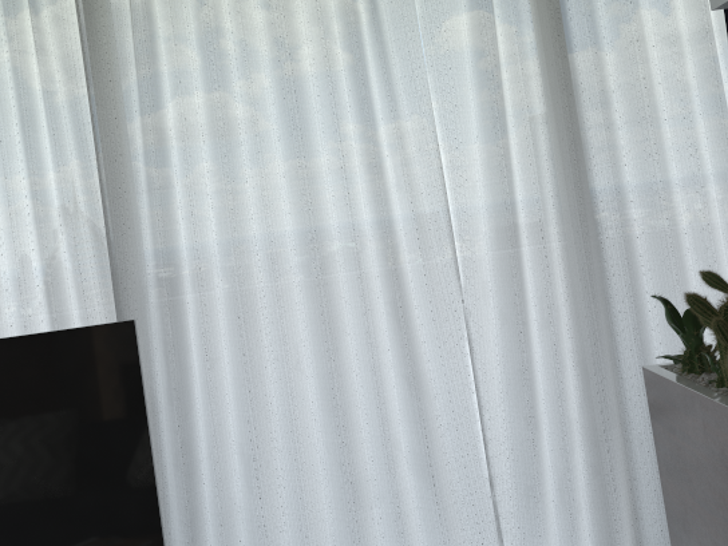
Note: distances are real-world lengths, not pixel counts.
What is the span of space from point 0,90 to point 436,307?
159cm

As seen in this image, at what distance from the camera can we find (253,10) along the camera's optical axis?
381 centimetres

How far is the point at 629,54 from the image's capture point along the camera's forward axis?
3761 millimetres

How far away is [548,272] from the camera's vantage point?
150 inches

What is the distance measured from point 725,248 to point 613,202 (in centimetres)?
39

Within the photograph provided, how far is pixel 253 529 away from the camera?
3822mm

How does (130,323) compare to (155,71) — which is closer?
(130,323)

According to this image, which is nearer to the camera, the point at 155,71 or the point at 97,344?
the point at 97,344

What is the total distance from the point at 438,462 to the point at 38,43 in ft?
6.11

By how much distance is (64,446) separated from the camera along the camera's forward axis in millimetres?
2481

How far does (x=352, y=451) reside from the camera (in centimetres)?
381

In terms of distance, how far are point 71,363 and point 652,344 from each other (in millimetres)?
2065

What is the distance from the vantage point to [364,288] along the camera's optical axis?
3.79 meters

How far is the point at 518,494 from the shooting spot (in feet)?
12.6

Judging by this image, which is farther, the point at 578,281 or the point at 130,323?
the point at 578,281

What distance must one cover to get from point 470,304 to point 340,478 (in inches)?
26.9

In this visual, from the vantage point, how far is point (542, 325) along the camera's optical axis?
151 inches

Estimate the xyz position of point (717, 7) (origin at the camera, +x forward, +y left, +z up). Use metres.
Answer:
(2.75, -0.82, 0.61)

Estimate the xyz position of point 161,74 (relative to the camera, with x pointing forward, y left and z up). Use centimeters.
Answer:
(380, 66, 65)

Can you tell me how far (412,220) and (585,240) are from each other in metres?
0.54

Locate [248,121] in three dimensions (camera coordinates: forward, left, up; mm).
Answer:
(3786, 374, 491)
